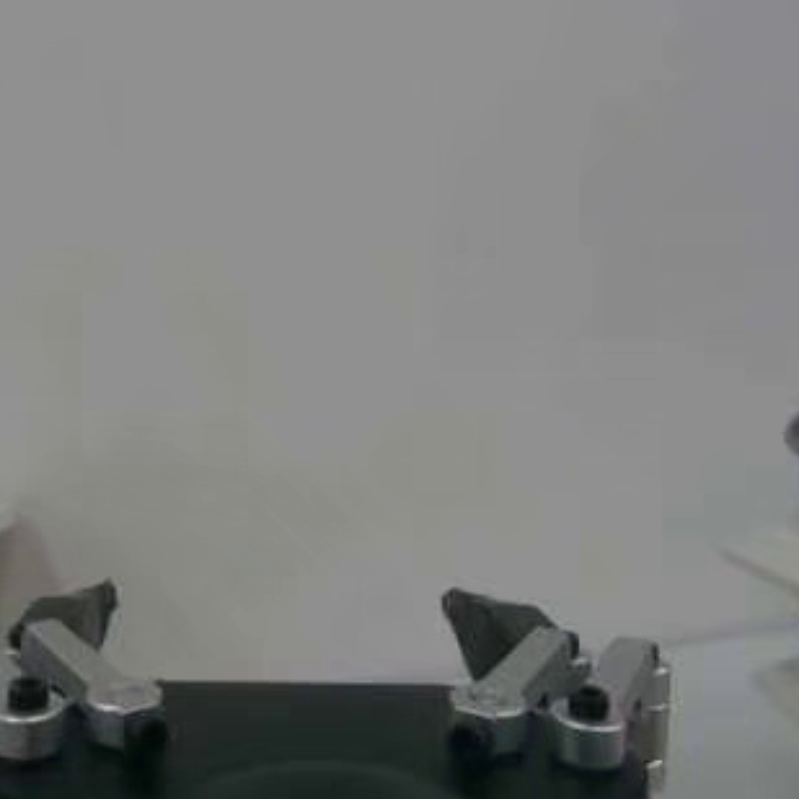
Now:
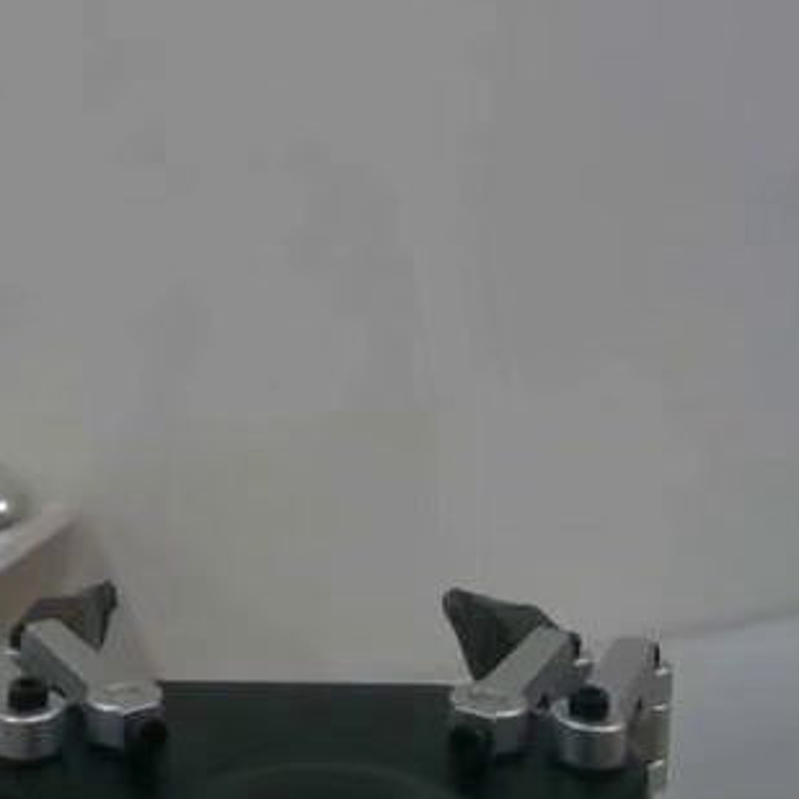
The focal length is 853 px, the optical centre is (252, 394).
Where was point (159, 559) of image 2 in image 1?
[100, 565]
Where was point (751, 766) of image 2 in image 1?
[670, 790]
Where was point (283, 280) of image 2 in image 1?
[233, 289]
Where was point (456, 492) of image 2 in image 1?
[398, 507]
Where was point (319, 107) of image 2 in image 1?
[275, 116]
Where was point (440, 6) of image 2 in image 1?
[400, 21]
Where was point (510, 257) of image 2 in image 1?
[460, 275]
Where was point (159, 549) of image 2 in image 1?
[100, 554]
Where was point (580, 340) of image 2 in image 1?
[525, 360]
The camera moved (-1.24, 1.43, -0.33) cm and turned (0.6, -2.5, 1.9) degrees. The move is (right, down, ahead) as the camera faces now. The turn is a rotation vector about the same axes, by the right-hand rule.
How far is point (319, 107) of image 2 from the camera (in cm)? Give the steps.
Same point in image 1: (275, 116)
Lens distortion: small
With the camera's turn undone = (275, 116) rotated by (-0.6, 2.5, -1.9) degrees = (303, 124)
Parallax in y = 124 - 107 = 17 px
Pixels from centre = 124 - 394 = -270 px
Depth = (focal length × move down - pixels from centre × move ahead) / parallax = (853 × 1.43 - (-270) × (-0.33)) / 17 = (1219.79 - 89.1) / 17 = 1130.69 / 17 = 66.5 cm
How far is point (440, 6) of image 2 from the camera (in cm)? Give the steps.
Same point in image 1: (400, 21)
Lens distortion: small
With the camera's turn undone = (400, 21) rotated by (-0.6, 2.5, -1.9) degrees = (425, 23)
Parallax in y = 23 - 6 = 17 px
Pixels from centre = 23 - 394 = -371 px
Depth = (focal length × move down - pixels from centre × move ahead) / parallax = (853 × 1.43 - (-371) × (-0.33)) / 17 = (1219.79 - 122.43) / 17 = 1097.36 / 17 = 64.6 cm
